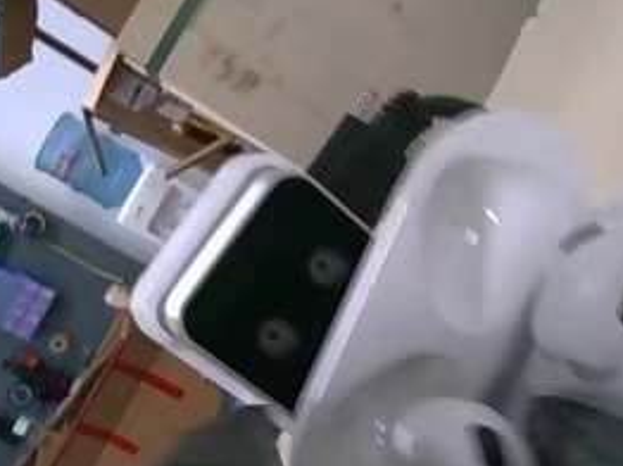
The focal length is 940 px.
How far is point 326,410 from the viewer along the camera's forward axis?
0.327ft

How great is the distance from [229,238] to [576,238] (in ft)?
0.29

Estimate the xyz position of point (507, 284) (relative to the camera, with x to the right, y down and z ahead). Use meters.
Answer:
(0.021, 0.006, 0.101)

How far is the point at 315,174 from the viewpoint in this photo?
0.658ft

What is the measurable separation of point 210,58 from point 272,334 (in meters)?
0.81

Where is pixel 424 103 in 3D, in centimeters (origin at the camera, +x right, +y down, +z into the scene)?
(2.5, -2.8, 20.7)

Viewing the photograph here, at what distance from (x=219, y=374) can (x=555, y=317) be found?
0.302ft

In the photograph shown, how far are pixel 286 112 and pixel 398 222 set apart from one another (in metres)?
0.88

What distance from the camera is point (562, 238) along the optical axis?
0.10 m

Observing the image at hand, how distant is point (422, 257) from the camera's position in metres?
0.10

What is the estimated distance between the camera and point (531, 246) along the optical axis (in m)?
0.10

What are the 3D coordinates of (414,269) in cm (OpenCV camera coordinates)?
(1.1, 0.4, 9.9)

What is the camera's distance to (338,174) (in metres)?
0.20

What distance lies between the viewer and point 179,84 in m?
0.97

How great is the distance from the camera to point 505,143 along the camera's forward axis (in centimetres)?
10.5

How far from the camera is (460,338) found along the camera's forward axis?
99mm
